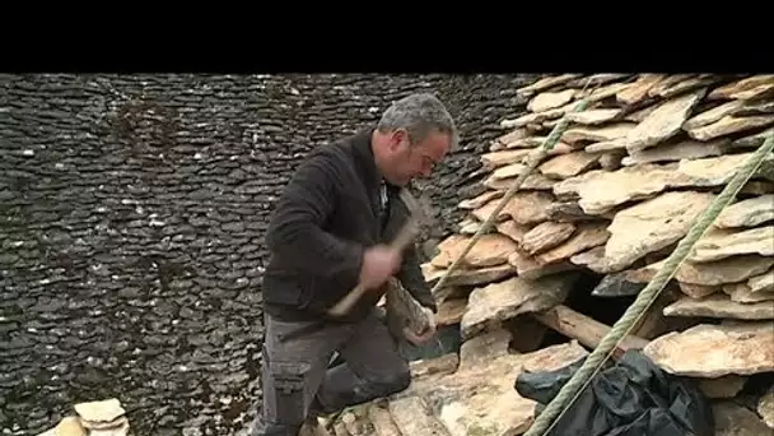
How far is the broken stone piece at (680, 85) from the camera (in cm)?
421.1
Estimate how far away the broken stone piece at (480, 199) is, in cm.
529.7
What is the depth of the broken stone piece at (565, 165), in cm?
453.1
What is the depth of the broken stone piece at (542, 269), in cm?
414.8
